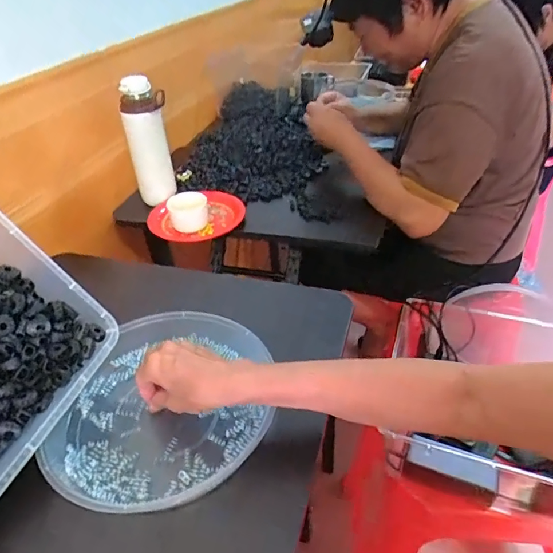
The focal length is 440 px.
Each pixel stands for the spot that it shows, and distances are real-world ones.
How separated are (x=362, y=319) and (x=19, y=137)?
2.906ft

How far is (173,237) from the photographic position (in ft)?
2.483

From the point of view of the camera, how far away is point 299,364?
0.418m

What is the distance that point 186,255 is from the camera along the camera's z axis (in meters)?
0.891

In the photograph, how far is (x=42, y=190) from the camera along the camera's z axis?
856 millimetres

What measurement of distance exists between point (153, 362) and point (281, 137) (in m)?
0.726

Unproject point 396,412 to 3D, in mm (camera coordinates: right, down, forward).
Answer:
(106, 120, 392)

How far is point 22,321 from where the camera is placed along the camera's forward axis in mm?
434

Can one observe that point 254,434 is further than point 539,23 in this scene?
No

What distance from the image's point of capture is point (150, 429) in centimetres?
45.9

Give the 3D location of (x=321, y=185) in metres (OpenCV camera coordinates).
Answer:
(0.090, -0.183, 0.889)

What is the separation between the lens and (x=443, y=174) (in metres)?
0.761

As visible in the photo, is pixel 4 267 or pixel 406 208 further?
pixel 406 208

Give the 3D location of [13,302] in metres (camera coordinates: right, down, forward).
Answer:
(-0.260, 0.026, 0.439)

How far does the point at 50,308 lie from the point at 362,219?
21.29 inches

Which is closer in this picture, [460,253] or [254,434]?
[254,434]

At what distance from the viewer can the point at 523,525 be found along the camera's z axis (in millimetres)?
633

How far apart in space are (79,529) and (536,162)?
0.905 metres

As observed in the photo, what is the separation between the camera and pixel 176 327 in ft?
1.790

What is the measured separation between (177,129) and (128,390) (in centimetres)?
99.1

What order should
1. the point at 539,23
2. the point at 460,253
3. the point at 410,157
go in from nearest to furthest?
the point at 410,157 → the point at 460,253 → the point at 539,23

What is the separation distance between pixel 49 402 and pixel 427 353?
626mm

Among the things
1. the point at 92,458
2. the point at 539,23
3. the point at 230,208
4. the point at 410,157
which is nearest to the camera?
the point at 92,458
